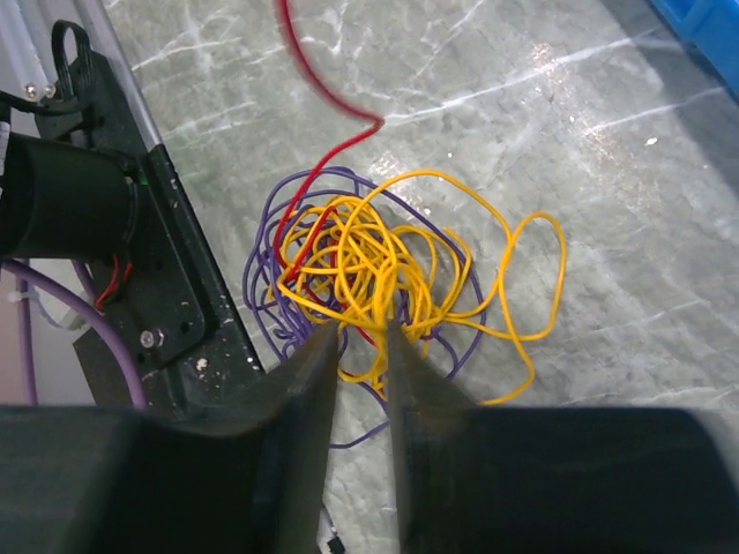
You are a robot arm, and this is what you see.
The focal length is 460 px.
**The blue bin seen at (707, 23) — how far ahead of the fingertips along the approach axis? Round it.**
~6 cm

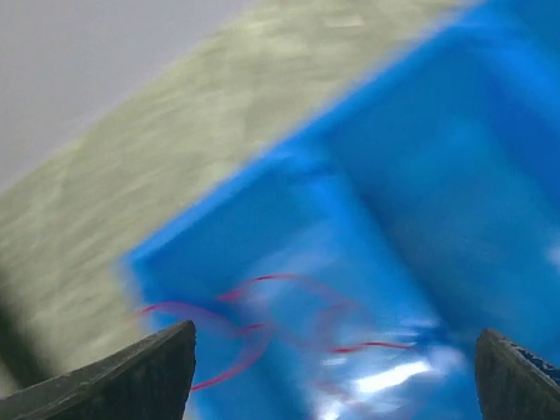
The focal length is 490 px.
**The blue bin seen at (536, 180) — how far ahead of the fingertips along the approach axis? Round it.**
~23 cm

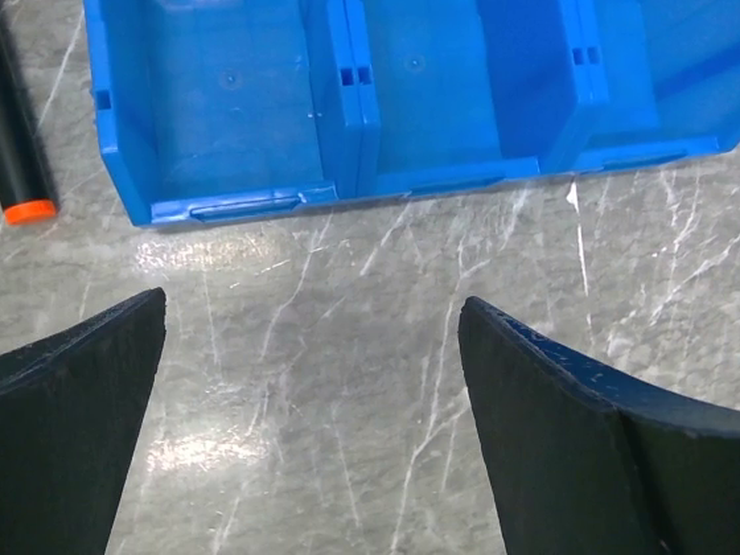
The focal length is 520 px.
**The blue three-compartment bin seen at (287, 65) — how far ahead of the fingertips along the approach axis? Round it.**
~29 cm

